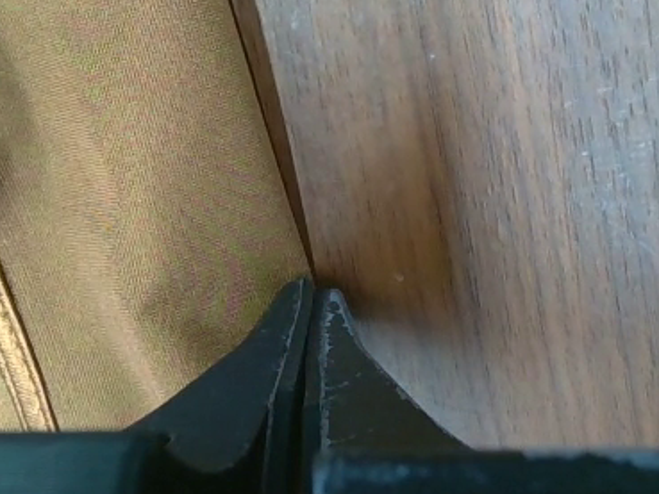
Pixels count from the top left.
Query: Compute the depth of pixel x=333, y=164 in camera coordinates. Answer in centimetres. Format: JSON
Result: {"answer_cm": 14.5}
Query: From this vantage point, how far off is pixel x=495, y=359? Answer in centimetres. Format: JSON
Result: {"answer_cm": 15.2}
Query: Work out whether pixel x=268, y=59 or pixel x=93, y=321 is the more distant one. Format: JSON
Result: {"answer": "pixel x=93, y=321"}
